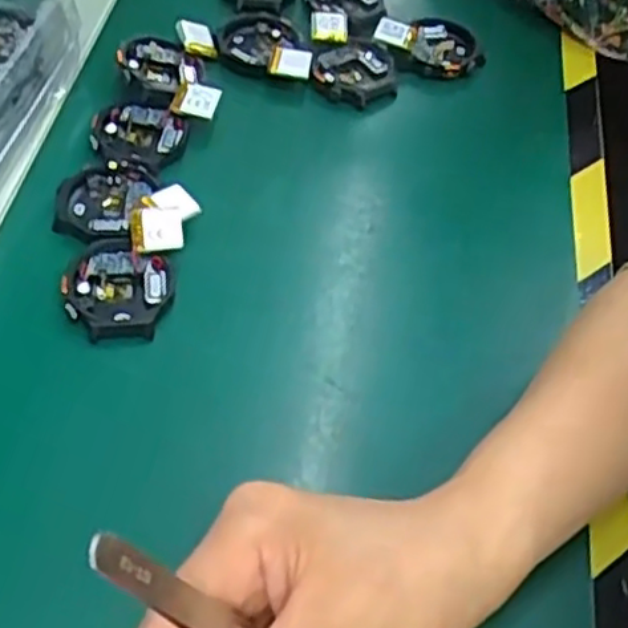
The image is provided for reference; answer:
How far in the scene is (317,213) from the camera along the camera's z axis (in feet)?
1.45

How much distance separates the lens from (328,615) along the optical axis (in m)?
0.23

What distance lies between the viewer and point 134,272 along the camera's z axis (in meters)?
0.40

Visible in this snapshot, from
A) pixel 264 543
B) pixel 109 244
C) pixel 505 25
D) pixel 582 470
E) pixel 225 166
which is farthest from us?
pixel 505 25

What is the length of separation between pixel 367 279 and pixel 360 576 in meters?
0.21

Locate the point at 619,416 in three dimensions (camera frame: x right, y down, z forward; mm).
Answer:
(113, 38, 319)

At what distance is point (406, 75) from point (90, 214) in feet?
0.68

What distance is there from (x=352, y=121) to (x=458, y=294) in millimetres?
119

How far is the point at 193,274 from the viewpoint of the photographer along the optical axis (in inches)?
15.94

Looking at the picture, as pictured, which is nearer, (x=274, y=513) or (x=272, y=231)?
(x=274, y=513)

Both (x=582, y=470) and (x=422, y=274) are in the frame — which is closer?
(x=582, y=470)

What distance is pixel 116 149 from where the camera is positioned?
445 millimetres

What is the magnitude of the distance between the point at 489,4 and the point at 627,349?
304 mm

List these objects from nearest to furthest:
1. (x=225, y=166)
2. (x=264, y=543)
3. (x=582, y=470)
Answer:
(x=264, y=543), (x=582, y=470), (x=225, y=166)

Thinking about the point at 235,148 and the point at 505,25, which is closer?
the point at 235,148

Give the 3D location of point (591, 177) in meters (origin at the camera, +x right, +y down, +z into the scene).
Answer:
(0.153, -0.075, 0.473)

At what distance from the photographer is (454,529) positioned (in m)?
0.26

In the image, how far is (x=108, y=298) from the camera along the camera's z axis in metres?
0.40

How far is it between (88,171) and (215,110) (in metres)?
0.08

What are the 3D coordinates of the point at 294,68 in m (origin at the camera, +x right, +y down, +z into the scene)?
(-0.012, -0.143, 0.496)

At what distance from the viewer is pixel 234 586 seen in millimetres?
230

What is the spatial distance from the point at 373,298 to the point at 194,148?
5.08 inches

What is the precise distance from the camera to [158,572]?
0.675 feet
